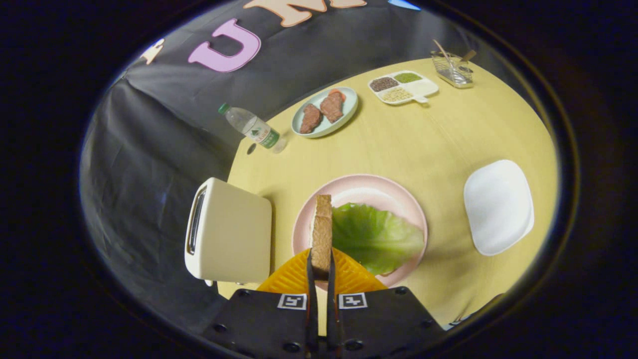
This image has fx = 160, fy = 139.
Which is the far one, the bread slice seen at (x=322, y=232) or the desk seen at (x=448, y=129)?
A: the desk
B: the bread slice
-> A
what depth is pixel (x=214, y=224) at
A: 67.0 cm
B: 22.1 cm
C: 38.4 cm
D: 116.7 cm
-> B
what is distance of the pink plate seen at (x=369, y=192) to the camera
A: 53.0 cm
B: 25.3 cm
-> B
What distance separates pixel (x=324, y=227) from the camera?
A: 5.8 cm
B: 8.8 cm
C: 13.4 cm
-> C
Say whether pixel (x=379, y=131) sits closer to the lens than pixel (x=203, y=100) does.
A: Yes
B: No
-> A
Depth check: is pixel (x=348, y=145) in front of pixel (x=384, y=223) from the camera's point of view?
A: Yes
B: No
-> B
